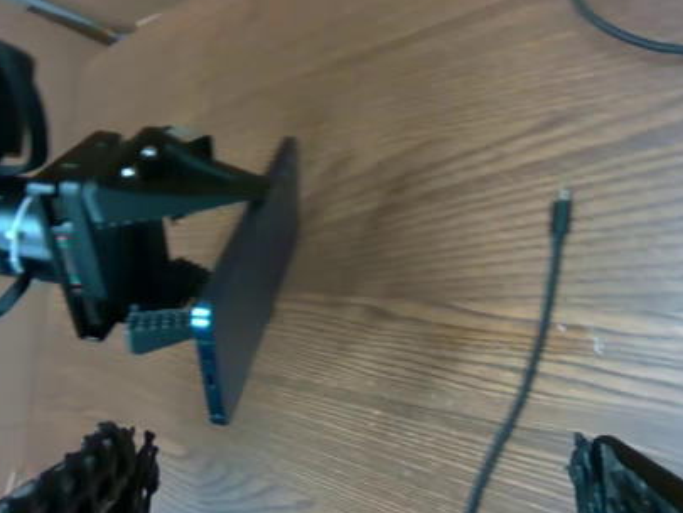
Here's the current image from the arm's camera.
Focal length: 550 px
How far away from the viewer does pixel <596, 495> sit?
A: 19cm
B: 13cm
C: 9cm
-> C
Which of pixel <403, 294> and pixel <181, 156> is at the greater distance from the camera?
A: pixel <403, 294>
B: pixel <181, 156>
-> A
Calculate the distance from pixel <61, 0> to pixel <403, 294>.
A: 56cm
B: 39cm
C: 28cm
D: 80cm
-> D
